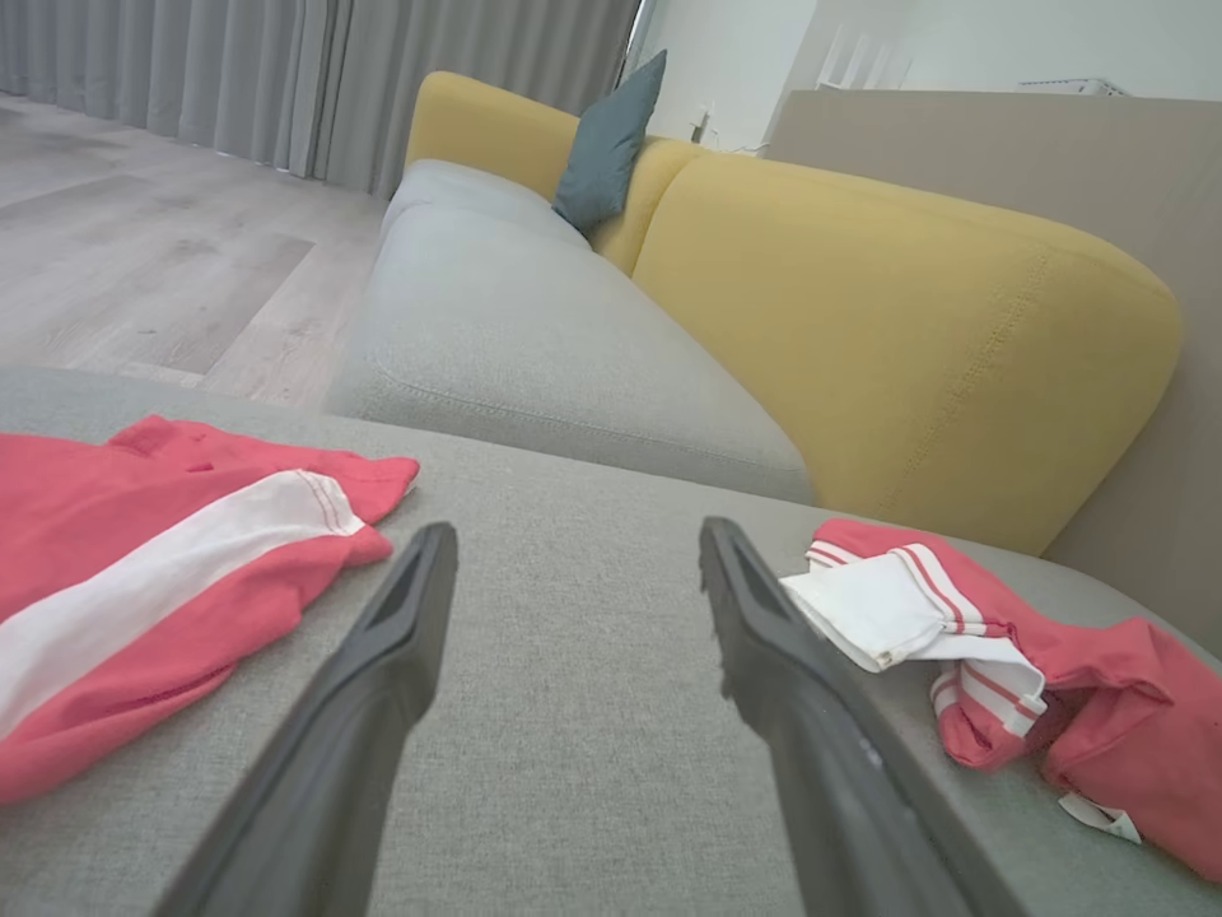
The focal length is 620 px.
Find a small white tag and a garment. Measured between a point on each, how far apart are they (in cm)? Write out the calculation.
Small white tag: at (1109, 819), depth ~ 28.7 cm
Garment: at (1109, 696), depth ~ 27.4 cm
Difference across the image ~ 6.7 cm
Depth difference = 28.7 - 27.4 = 1.3 cm
Distance = sqrt(difference across the image**2 + depth difference**2) = sqrt(6.7**2 + 1.3**2) = 6.8 cm
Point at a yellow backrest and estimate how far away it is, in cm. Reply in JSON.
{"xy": [945, 335], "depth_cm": 67.0}
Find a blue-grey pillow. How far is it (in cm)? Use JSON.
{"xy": [610, 131], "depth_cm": 177.0}
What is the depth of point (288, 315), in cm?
151.6
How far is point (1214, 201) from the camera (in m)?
0.703
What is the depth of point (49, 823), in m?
0.165
